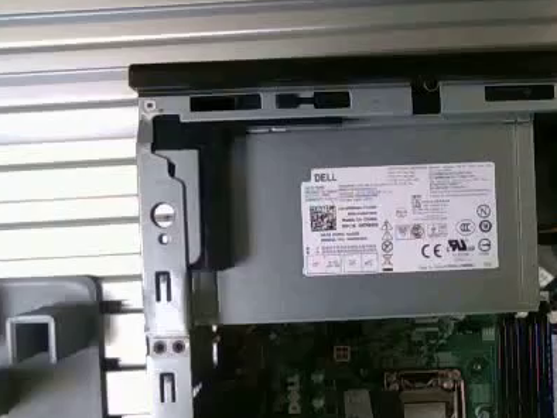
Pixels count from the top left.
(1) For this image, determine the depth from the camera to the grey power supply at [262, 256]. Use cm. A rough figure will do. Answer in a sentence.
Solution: It's 22 cm away.
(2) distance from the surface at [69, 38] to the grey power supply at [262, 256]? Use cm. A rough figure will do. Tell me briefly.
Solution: Close to 25 cm.
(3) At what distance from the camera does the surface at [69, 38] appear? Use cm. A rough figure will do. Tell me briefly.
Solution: Maybe 39 cm.
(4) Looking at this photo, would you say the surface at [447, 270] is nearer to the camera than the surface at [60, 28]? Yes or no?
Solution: Yes.
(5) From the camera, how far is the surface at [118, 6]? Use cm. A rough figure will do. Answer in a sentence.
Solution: It's about 39 cm away.
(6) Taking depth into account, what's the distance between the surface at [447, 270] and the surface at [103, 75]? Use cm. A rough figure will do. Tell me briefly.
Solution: About 28 cm apart.
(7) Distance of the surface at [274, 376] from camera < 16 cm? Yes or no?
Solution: No.
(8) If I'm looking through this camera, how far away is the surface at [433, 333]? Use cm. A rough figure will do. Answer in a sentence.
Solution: I'd say 36 cm.
